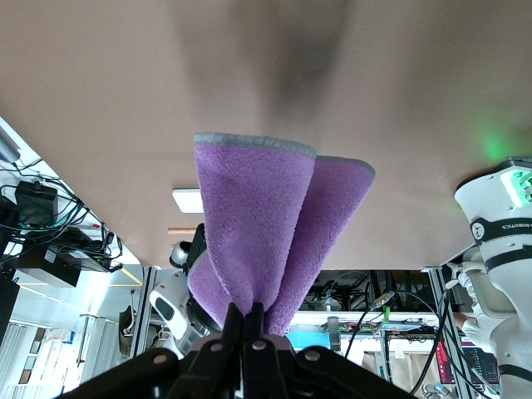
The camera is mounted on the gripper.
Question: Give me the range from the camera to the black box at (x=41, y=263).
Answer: About 42.8 inches

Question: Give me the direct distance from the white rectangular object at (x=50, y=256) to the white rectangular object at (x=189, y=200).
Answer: About 26.1 inches

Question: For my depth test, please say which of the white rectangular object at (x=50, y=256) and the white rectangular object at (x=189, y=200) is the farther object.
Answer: The white rectangular object at (x=50, y=256)

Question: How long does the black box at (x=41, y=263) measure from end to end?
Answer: About 9.4 inches

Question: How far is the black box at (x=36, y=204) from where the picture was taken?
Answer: About 35.5 inches

